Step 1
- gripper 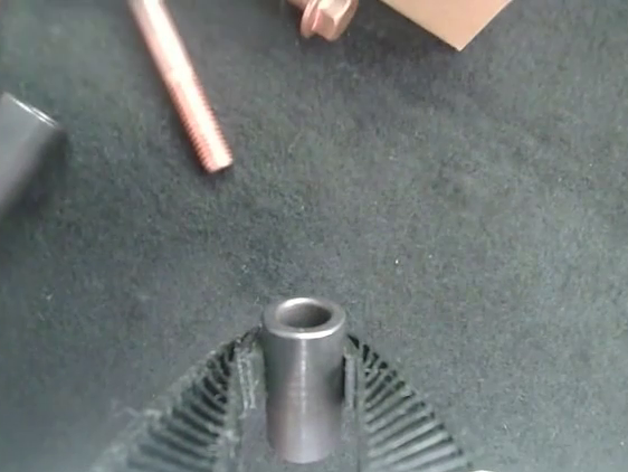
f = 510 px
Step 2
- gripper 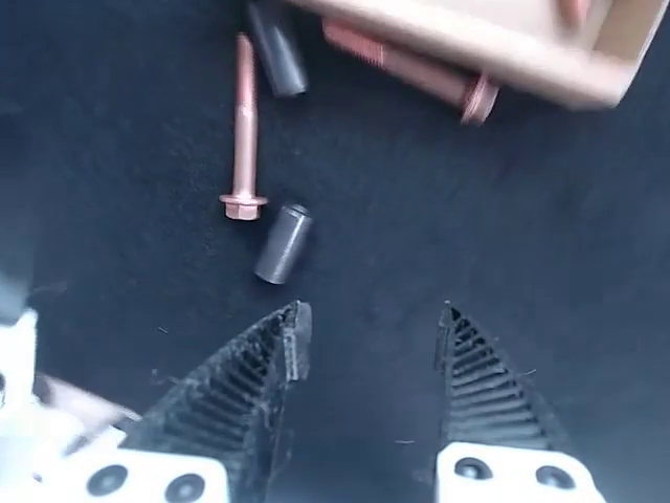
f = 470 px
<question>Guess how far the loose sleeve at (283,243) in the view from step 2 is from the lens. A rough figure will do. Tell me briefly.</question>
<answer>About 22 cm.</answer>
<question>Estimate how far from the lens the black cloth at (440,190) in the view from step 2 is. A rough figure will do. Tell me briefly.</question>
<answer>Roughly 22 cm.</answer>
